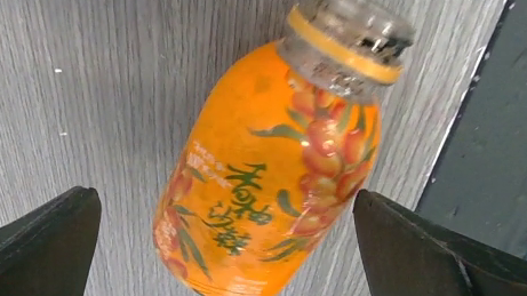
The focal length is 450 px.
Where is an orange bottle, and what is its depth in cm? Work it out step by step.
Location: (277, 158)
Opposite edges: (206, 100), (356, 190)
Apparent size = sqrt((356 - 206)^2 + (190 - 100)^2) = 175 px
Real size ≈ 5.4 cm
Distance = focal length * real size / apparent size = 450 * 5.4 / 175 = 13.9 cm
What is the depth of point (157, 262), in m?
0.265
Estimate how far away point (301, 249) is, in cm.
14.8
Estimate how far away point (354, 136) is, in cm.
12.9
